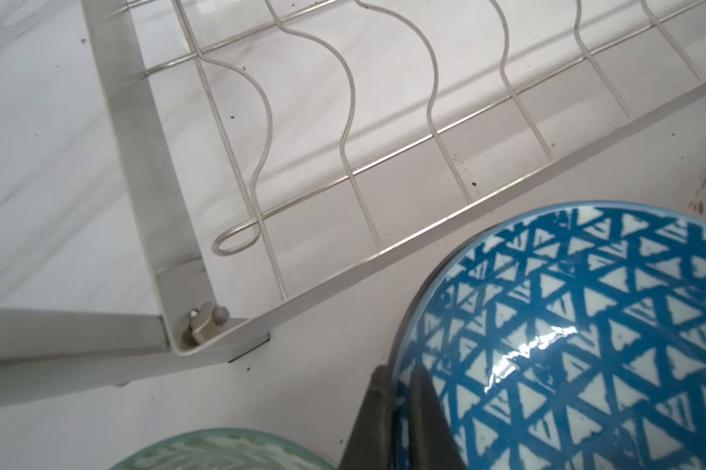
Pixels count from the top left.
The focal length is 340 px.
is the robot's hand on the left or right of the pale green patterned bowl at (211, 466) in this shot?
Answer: right
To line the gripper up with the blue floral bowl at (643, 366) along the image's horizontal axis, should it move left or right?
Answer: right
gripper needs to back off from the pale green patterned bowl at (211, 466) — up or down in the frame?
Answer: up
